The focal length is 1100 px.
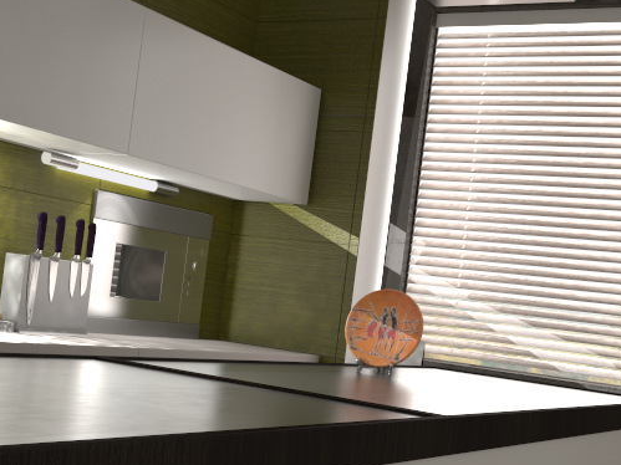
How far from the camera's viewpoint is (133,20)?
125 inches

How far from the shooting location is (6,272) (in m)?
3.14

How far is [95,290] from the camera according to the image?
359 cm

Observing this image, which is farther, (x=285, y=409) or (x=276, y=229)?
(x=276, y=229)

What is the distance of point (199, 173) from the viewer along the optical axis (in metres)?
3.50

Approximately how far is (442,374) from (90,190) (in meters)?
1.39

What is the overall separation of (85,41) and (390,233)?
153cm

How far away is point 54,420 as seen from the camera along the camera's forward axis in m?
1.01

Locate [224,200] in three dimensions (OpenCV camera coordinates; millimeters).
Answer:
(-329, -120, 4223)

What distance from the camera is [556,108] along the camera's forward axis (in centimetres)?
1398

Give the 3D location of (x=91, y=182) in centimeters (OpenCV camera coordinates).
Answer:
(-71, -16, 356)

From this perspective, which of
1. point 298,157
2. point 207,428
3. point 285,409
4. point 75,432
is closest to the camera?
point 75,432

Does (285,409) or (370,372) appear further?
(370,372)

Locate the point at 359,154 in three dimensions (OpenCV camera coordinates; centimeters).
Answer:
(17, -28, 404)

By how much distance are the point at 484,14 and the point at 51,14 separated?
1764 millimetres

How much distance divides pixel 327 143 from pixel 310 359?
805 mm

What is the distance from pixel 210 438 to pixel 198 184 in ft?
9.35

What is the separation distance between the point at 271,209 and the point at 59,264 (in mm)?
1145

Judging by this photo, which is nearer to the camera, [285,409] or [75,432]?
[75,432]

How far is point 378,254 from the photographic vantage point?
4147 millimetres

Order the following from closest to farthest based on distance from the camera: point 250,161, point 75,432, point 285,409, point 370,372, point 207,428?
point 75,432 → point 207,428 → point 285,409 → point 370,372 → point 250,161

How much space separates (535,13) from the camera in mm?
3962

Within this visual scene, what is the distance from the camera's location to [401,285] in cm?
408
